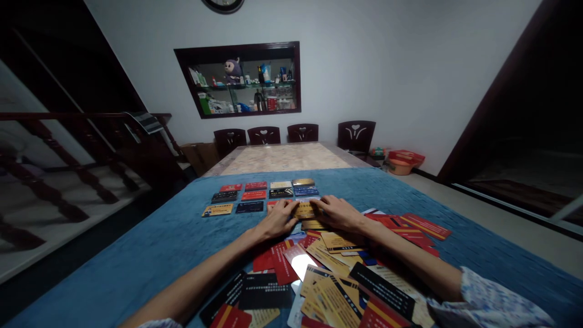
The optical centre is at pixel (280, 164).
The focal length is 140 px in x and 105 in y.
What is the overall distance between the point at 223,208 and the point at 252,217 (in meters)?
0.115

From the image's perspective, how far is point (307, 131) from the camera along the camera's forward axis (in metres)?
1.880

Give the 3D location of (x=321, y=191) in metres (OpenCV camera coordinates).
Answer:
(0.153, 0.134, 0.537)

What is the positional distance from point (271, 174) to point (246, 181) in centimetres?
13.5

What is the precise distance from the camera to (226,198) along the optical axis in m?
0.523

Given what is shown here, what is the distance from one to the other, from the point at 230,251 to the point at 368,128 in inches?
78.99

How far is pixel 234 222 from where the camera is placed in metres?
0.410

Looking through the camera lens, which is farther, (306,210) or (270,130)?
(270,130)

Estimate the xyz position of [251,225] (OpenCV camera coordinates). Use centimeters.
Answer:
(-8.1, 22.7, 39.8)

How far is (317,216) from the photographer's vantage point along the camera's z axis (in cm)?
39.4

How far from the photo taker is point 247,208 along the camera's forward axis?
1.545 ft

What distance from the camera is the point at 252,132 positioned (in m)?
1.879

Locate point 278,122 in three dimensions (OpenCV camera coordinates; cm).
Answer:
(-3.3, -71.2, 184.5)

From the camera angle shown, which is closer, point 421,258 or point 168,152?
point 421,258

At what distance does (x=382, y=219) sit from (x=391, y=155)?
7.073 feet

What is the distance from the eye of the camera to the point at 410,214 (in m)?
0.401

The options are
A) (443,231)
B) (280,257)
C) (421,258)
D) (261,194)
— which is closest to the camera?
(421,258)

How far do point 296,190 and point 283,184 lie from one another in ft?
0.235

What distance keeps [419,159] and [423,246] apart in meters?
2.270

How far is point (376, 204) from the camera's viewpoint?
0.449 m

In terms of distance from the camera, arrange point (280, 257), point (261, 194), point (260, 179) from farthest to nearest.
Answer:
point (260, 179)
point (261, 194)
point (280, 257)

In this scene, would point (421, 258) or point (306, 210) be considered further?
point (306, 210)

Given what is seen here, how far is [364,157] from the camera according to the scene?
1.874 m
